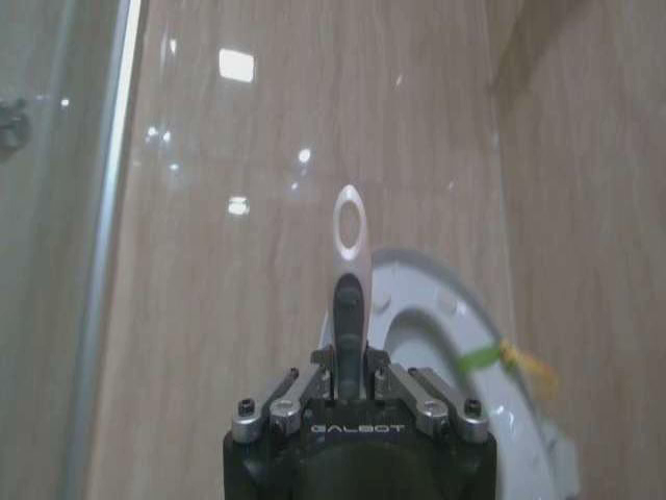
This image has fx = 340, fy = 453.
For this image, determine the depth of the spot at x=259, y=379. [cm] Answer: 74.7 centimetres.
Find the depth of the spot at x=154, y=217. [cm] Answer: 76.9 centimetres.
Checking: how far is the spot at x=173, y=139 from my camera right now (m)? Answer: 0.825 metres.
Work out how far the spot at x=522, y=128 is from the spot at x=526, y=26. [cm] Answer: 23.2 centimetres.
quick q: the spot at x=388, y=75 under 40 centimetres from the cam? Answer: Nope.
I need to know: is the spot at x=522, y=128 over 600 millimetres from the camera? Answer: Yep.
